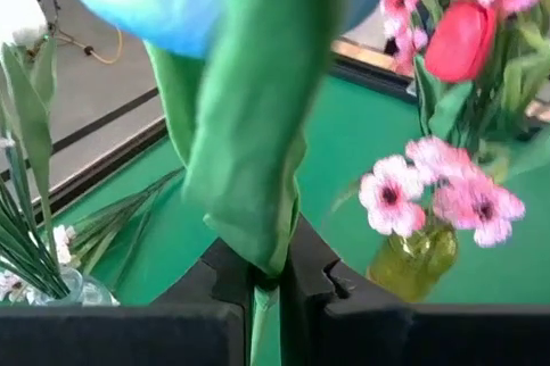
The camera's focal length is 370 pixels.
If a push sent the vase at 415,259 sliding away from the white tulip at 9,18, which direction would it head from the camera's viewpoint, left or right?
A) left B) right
B

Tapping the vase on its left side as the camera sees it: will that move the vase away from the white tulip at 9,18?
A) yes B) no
A

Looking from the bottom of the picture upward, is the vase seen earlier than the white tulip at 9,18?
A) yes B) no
A

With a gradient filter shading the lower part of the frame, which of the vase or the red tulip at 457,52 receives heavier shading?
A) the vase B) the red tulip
A

